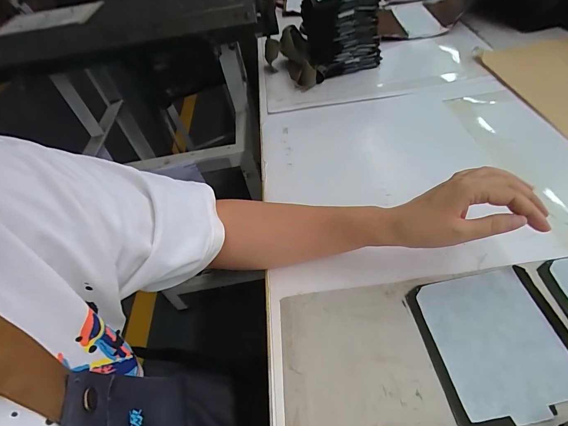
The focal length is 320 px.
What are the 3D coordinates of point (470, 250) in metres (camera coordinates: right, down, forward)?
(0.210, 0.043, 0.336)

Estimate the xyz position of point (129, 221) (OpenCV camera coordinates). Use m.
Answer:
(-0.122, 0.008, 0.268)

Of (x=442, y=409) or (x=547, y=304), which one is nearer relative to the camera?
(x=442, y=409)

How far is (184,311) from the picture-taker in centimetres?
116.4

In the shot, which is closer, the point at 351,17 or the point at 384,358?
the point at 384,358

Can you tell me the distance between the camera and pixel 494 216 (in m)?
0.278

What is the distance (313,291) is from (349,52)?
510 mm

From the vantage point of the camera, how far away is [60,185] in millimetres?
234

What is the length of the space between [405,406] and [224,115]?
4.279 feet

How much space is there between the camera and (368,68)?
673 millimetres

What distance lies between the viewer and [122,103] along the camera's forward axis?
1004mm

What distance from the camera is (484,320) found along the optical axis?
28.1 centimetres

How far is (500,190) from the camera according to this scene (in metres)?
0.277

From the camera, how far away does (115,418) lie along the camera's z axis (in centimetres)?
22.7

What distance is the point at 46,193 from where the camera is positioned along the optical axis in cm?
22.3

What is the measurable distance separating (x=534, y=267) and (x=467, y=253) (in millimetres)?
66

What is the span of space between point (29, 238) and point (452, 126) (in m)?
0.589

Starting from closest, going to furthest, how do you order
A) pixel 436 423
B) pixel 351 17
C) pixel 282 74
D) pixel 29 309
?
pixel 29 309
pixel 436 423
pixel 351 17
pixel 282 74

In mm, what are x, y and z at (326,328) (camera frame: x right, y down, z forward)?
(43, 115, 306)

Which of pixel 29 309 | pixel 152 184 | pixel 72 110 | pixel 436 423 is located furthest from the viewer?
pixel 72 110

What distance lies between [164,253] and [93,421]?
0.130 m

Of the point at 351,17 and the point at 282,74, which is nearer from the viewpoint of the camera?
the point at 351,17

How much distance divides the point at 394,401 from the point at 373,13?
0.638 metres
